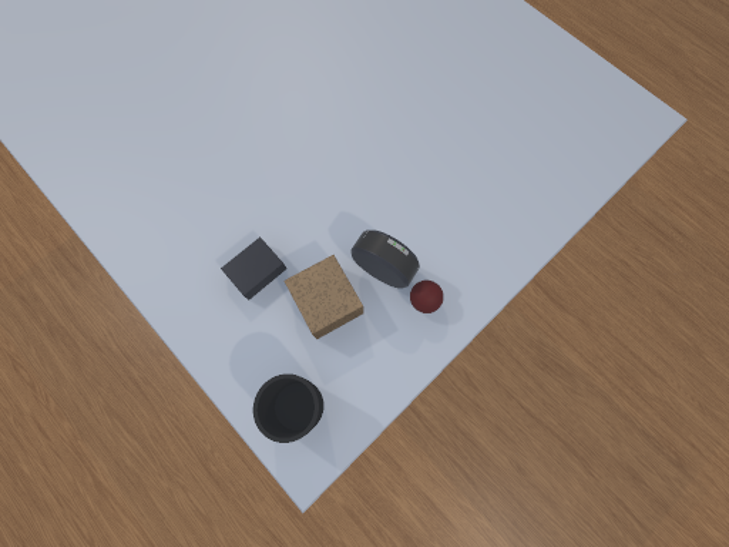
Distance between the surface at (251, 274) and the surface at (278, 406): 169 mm
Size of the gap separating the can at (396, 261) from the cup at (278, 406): 155 mm
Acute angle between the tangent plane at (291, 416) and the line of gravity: 90 degrees
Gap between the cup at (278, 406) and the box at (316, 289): 50 mm
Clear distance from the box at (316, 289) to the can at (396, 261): 19 mm
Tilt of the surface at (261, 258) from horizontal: 0 degrees
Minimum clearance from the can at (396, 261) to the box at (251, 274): 89 mm
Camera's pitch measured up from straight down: 16 degrees
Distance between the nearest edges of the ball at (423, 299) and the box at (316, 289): 61 mm
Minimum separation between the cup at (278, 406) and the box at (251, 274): 119 mm
